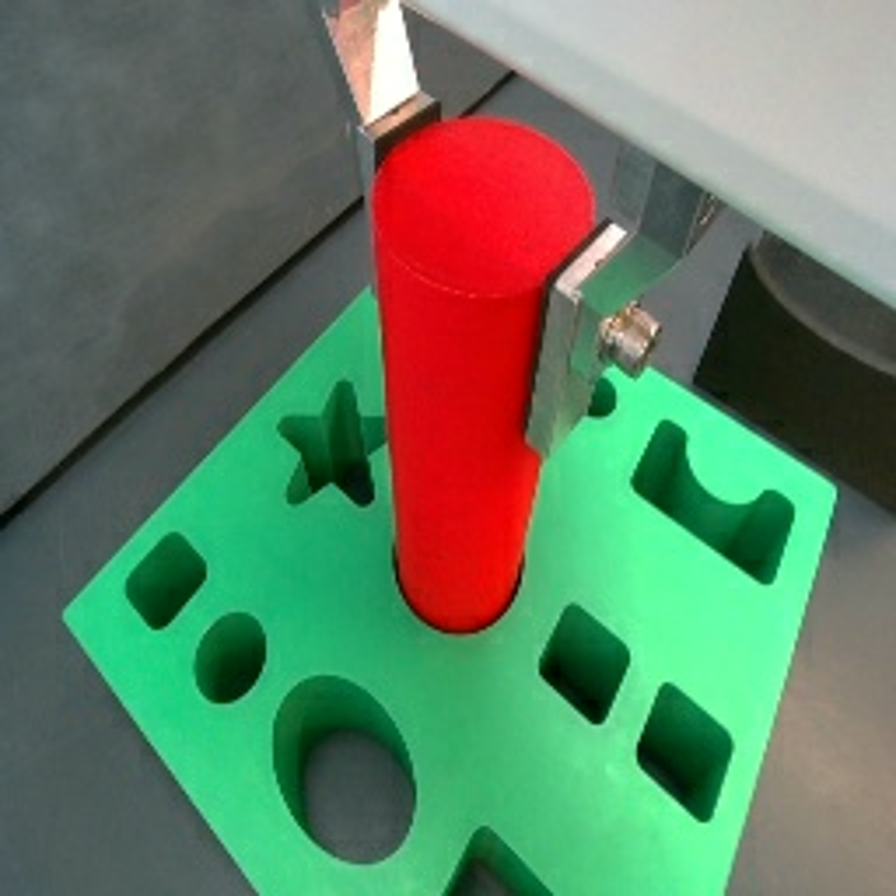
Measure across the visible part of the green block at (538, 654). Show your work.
Real span ≈ 25.2 cm
Edges: (130, 542), (771, 719)
Apparent span = √((771 - 130)² + (719 - 542)²) = 665 px
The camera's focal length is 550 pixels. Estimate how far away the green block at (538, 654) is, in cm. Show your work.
Depth = focal length × real span / apparent span = 550 × 25.2 / 665 = 20.8 cm
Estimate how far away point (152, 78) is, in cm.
30.7
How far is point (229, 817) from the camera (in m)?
0.179
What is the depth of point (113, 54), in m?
0.294
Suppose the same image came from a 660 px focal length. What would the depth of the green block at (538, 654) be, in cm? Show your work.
Depth = focal length × real span / apparent span = 660 × 25.2 / 665 = 25.0 cm
